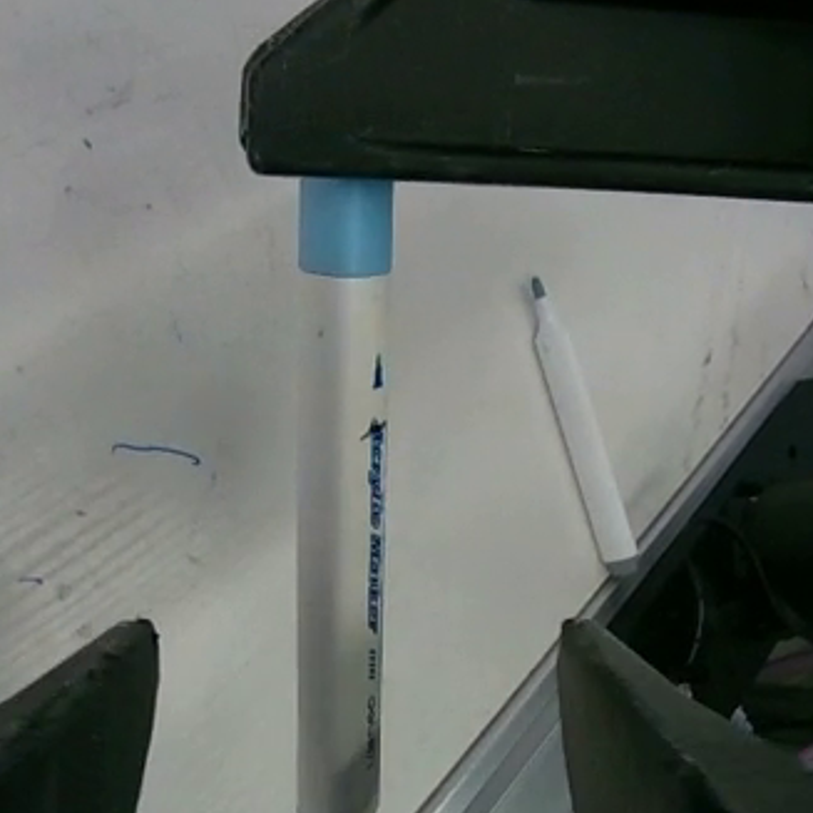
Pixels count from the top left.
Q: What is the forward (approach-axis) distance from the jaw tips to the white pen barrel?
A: 6.5 inches.
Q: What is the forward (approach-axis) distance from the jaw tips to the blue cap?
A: 1.1 inches.
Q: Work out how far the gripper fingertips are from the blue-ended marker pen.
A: 0.8 inches.
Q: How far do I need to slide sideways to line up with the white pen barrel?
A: Right by 2.5 inches.
